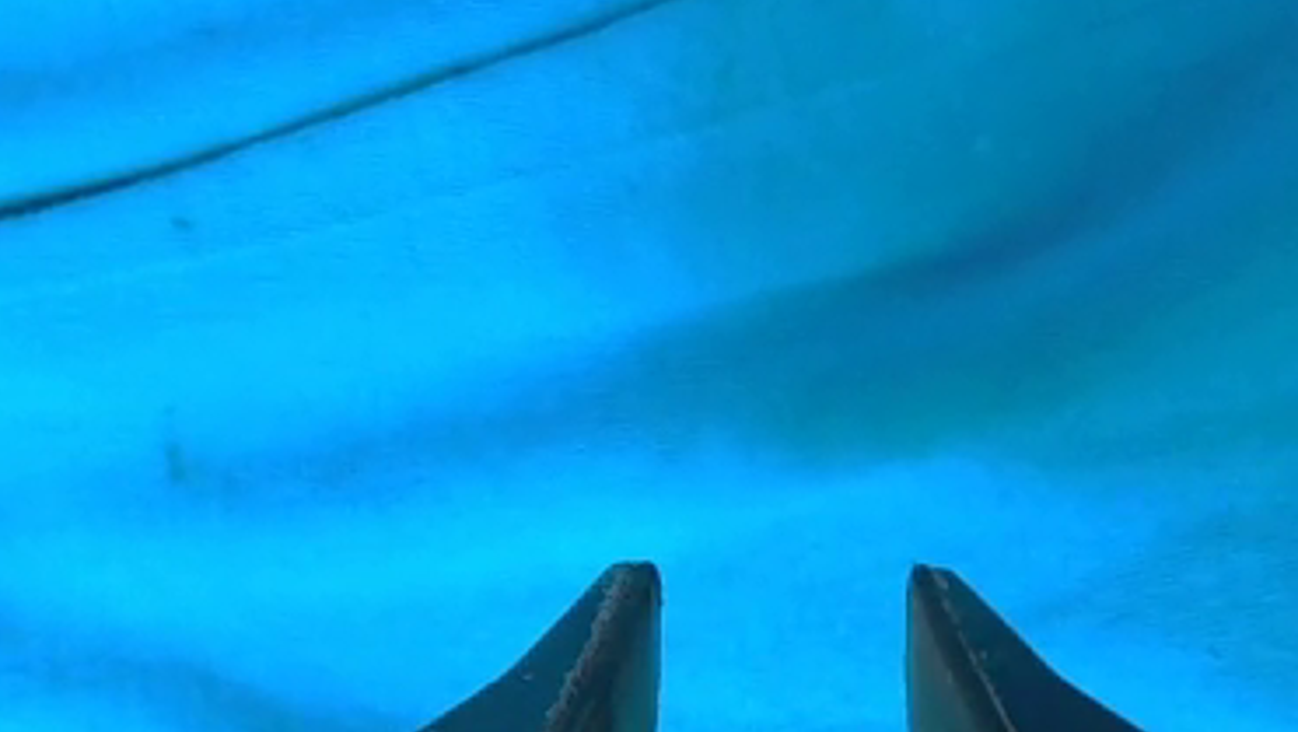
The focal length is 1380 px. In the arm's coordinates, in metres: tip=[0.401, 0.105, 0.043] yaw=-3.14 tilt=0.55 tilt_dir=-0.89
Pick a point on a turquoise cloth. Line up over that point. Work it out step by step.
Turquoise cloth: at (1180, 103)
Spot straight below the gripper: (847, 496)
Error right in the image ≈ 0.035 m
Error up in the image ≈ 0.051 m
Image right, in the arm's axes = (cos(yaw), sin(yaw)) = (cos(-3.14), sin(-3.14)) = (-1.000, -0.002)
Image up, in the arm's axes = (-sin(yaw), cos(yaw)) = (0.002, -1.000)
Move = error right · image right + error up · image up = 0.035 · (-1.000, -0.002) + 0.051 · (0.002, -1.000) = (-0.035, -0.051) m
Target = tip + move = (0.401, 0.105) + (-0.035, -0.051) = (0.366, 0.054) m
Distance to move = √((-0.035)² + (-0.051)²) = 0.062 m
Lined up already (within 0.02 m)? 0.062 ≥ 0.02, so no
